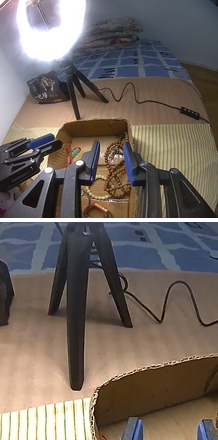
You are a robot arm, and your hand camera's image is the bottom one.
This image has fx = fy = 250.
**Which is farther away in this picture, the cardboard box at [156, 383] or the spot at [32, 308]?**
Of the cardboard box at [156, 383] and the spot at [32, 308], the one farther from the camera is the spot at [32, 308].

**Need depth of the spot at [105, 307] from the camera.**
Relative to the camera, the spot at [105, 307] sits at a depth of 362 millimeters.

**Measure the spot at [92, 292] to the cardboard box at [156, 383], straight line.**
Between the spot at [92, 292] and the cardboard box at [156, 383], the distance is 223 millimeters.

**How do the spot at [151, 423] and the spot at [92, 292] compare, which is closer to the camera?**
Of the two, the spot at [151, 423] and the spot at [92, 292], the one nearest the camera is the spot at [151, 423].

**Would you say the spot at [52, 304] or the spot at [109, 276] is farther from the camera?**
Looking at the spot at [52, 304] and the spot at [109, 276], the one further back is the spot at [52, 304].

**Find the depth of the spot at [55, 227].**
The camera sees the spot at [55, 227] at a depth of 649 millimeters.

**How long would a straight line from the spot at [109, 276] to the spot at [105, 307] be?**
From the spot at [109, 276] to the spot at [105, 307] it is 95 millimeters.

